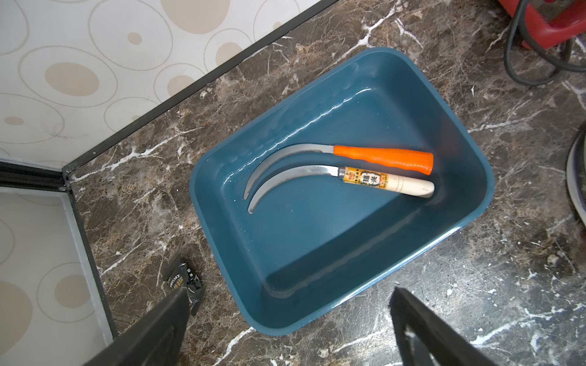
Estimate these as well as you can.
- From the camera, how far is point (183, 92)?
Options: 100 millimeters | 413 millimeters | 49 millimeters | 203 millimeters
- 413 millimeters
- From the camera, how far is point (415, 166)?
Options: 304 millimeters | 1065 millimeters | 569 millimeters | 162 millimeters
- 304 millimeters
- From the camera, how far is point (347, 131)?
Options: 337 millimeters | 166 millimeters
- 337 millimeters
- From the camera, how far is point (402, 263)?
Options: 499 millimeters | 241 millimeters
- 241 millimeters
